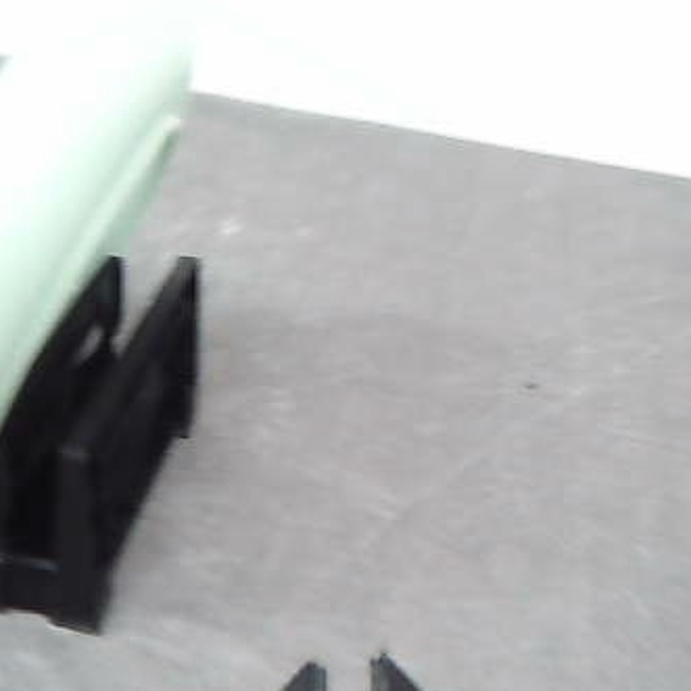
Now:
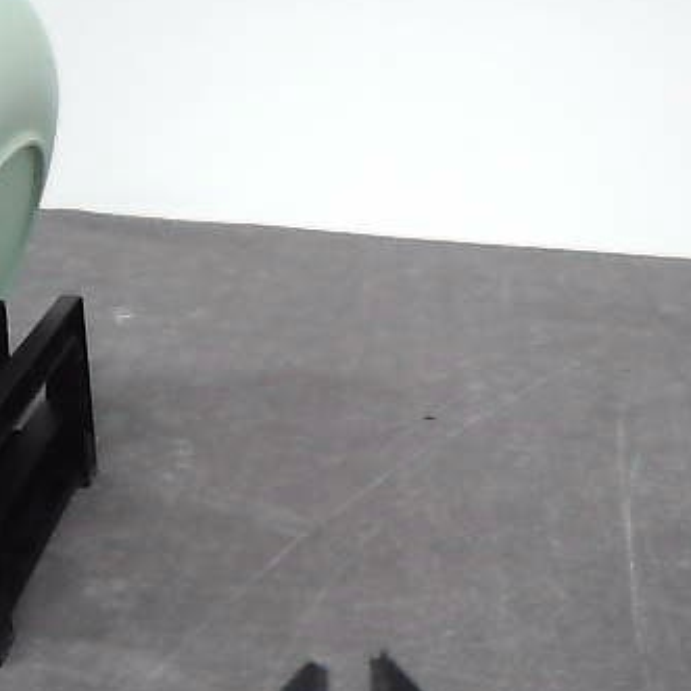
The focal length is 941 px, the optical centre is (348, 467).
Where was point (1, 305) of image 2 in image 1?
[117, 263]
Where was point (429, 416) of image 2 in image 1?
[531, 383]
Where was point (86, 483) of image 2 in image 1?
[185, 434]
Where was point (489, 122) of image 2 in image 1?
[637, 32]
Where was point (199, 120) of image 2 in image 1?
[323, 3]
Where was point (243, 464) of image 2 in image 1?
[338, 425]
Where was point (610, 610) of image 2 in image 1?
[690, 636]
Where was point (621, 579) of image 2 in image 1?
out of view
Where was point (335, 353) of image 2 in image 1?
[440, 296]
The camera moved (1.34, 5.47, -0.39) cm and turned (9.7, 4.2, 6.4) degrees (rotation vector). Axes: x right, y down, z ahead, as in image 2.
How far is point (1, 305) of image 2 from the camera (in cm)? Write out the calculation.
In image 1: (117, 263)
Lens distortion: small
Without the rotation = (117, 263) rotated by (-9.7, -4.2, -6.4) degrees = (35, 453)
Disparity in y = 453 - 305 = 148 px
Pixels from centre = 453 - 467 = -14 px
Depth = (focal length · move down - pixels from centre · move ahead) / disparity = (941 · 5.47 - (-14) · (-0.39)) / 148 = (5147.27 - 5.46) / 148 = 5141.81 / 148 = 34.7 cm
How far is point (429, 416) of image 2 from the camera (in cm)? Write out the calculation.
In image 1: (531, 383)
Lens distortion: small
Without the rotation = (531, 383) rotated by (-9.7, -4.2, -6.4) degrees = (458, 527)
Disparity in y = 527 - 416 = 111 px
Pixels from centre = 527 - 467 = 60 px
Depth = (focal length · move down - pixels from centre · move ahead) / disparity = (941 · 5.47 - 60 · (-0.39)) / 111 = (5147.27 - (-23.4)) / 111 = 5170.67 / 111 = 46.6 cm
